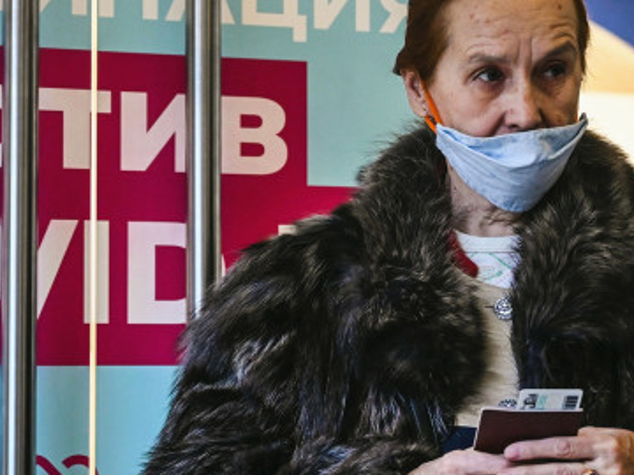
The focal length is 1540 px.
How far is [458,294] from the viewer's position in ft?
7.12

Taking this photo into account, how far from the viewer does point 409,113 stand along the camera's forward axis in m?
3.73

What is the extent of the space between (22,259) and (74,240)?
17 centimetres

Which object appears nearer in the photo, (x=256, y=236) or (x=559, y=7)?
(x=559, y=7)

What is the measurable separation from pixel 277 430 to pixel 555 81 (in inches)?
26.1

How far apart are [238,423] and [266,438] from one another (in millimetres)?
49

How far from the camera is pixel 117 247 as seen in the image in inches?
138

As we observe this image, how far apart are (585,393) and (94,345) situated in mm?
1611

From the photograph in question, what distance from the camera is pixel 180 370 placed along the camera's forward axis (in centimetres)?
237

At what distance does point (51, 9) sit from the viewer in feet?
11.4

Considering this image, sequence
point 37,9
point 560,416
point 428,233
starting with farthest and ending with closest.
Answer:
point 37,9 > point 428,233 > point 560,416

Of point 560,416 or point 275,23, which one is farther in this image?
point 275,23

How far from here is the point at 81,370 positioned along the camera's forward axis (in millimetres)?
3463

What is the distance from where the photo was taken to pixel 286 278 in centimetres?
227

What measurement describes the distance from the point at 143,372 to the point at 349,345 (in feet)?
4.60

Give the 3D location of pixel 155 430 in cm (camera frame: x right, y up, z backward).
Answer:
(-36, -44, -351)

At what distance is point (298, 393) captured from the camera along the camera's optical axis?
220 centimetres

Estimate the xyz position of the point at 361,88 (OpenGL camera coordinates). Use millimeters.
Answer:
(108, 356, -3689)

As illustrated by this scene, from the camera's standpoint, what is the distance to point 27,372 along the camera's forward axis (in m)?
3.34

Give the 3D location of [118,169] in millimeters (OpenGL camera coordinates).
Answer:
(-450, 154, -3517)

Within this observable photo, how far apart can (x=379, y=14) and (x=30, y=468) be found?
1.35 meters

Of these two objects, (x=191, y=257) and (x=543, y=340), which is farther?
(x=191, y=257)

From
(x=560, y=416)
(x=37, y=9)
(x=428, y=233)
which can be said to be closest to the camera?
(x=560, y=416)
